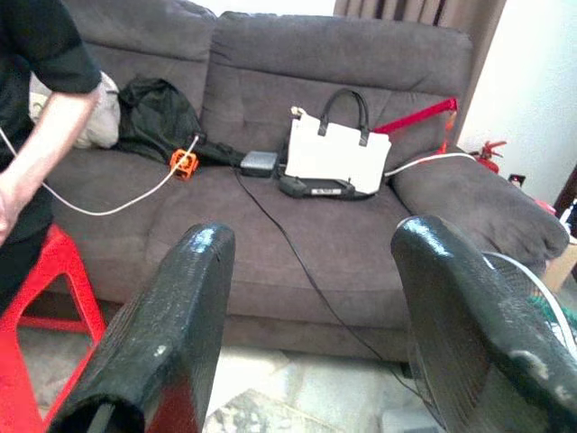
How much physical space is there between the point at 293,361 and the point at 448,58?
3.457 feet

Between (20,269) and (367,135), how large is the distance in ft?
2.858

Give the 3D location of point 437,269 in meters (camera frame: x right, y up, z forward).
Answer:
(0.031, -0.011, 0.078)

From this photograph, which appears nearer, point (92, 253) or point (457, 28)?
point (92, 253)

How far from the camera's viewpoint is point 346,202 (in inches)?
38.09

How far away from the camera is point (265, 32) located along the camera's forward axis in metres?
1.150

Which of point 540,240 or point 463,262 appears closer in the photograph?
point 463,262

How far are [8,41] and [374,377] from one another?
1.072 meters

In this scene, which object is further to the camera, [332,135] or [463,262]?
[332,135]

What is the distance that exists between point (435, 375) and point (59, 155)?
0.648 meters

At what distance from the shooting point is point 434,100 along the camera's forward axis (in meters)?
1.182

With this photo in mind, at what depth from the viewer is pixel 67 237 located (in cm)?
72.4

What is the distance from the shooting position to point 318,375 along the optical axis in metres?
1.003

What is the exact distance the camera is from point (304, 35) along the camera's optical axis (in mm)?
1146

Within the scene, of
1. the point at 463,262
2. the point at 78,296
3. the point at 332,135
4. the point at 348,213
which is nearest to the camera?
the point at 463,262

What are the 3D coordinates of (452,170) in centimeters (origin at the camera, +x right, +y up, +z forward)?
(45.3, 13.4, 102.4)

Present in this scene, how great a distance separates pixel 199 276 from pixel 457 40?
136.7cm

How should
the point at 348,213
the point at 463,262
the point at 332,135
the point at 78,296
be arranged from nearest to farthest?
the point at 463,262, the point at 78,296, the point at 348,213, the point at 332,135

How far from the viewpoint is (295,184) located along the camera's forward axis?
3.025 ft

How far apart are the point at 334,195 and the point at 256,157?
25.3 cm

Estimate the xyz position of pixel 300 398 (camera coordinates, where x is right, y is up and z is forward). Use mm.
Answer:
(24, -466, 937)

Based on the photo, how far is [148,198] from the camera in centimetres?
88.3

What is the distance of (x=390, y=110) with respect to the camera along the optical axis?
116.5 cm
